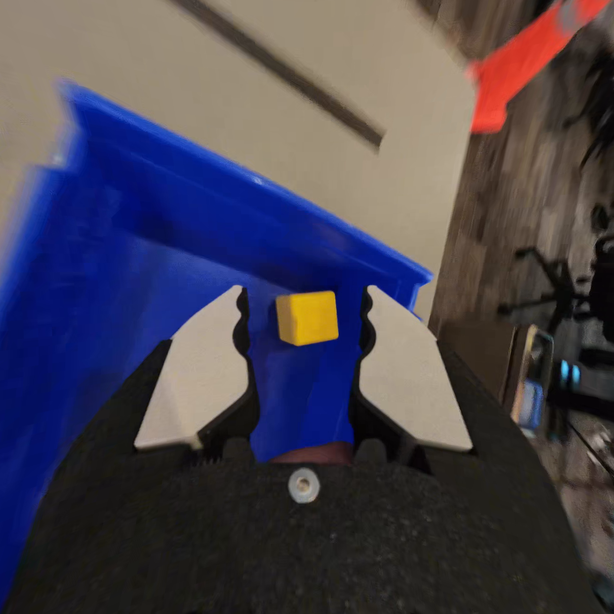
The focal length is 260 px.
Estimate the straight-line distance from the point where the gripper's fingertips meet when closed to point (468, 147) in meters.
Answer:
1.777

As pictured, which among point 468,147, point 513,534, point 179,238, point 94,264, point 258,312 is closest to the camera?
point 513,534

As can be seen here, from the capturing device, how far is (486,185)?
149.1cm

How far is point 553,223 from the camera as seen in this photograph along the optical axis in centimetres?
181.5

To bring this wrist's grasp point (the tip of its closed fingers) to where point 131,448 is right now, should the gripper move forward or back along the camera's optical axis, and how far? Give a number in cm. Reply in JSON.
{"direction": "back", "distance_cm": 8.5}

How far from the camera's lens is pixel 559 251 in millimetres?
1855

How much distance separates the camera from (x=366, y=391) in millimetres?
72

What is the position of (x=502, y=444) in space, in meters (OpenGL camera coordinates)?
(0.046, -0.032, -0.060)

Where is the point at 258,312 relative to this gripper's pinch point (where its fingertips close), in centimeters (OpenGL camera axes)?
(-4.4, -1.5, -9.2)

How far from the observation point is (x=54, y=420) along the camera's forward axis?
16.6 centimetres

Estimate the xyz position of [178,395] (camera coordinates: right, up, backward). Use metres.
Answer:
(-0.035, -0.024, -0.071)

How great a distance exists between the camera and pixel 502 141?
1.542 metres

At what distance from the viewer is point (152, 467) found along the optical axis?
2.17 inches

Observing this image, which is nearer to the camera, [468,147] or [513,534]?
[513,534]

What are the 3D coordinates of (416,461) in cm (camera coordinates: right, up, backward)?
(2.6, -3.7, -6.2)

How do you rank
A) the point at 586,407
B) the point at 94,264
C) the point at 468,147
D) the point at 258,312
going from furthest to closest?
the point at 468,147 > the point at 586,407 > the point at 258,312 > the point at 94,264

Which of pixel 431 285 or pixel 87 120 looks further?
pixel 431 285

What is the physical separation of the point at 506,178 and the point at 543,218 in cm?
47.2

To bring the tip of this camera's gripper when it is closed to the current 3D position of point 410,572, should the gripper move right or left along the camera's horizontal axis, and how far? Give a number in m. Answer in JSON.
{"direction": "right", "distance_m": 0.016}

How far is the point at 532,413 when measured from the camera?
1.055 metres

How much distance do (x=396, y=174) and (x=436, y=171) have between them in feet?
0.225

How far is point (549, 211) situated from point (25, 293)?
254.7 cm

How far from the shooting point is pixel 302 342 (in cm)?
20.7

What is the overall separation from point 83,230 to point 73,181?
0.089 feet

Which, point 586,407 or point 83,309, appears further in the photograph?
point 586,407

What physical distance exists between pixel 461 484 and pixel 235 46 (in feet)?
1.061

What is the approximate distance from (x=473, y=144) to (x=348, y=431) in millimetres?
1818
